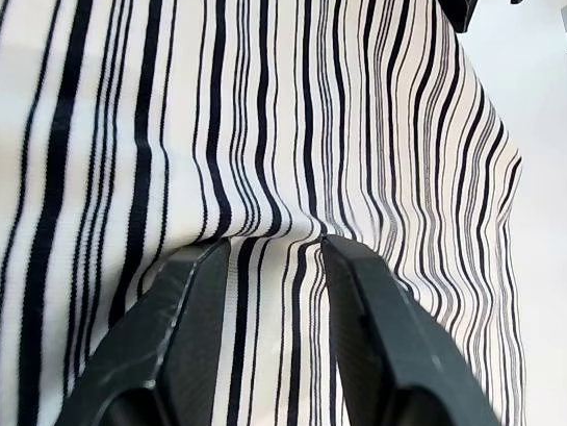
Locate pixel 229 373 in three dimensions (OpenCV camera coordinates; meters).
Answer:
(-0.017, 0.051, 0.099)

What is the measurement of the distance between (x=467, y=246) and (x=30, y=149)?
204 millimetres

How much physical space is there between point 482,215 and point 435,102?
7.7cm

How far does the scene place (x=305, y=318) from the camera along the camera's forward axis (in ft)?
0.38

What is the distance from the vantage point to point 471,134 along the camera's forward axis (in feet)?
0.65

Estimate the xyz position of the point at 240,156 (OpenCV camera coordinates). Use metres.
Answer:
(-0.015, -0.019, 0.108)

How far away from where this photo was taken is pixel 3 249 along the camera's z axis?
0.07 metres

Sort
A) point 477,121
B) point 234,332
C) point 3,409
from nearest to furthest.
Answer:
point 3,409 → point 234,332 → point 477,121

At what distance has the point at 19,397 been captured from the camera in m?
0.07

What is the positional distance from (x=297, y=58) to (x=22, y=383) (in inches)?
5.27

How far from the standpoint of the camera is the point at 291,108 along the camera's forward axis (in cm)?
12.6

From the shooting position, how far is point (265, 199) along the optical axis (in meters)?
0.11

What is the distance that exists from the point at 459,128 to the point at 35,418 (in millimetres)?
224

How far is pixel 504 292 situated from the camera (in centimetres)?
20.1

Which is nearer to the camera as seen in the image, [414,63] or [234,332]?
[234,332]

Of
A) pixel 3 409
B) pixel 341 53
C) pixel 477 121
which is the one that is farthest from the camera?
pixel 477 121

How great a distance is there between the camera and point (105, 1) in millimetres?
86

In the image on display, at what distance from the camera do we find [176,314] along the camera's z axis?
0.06 meters

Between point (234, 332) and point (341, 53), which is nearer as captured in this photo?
point (234, 332)

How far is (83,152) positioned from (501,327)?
232 mm

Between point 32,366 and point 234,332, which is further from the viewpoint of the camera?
point 234,332

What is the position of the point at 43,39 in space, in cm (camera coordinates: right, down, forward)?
(-5.7, -4.1, 7.5)

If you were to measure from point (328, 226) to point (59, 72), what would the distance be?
0.313ft
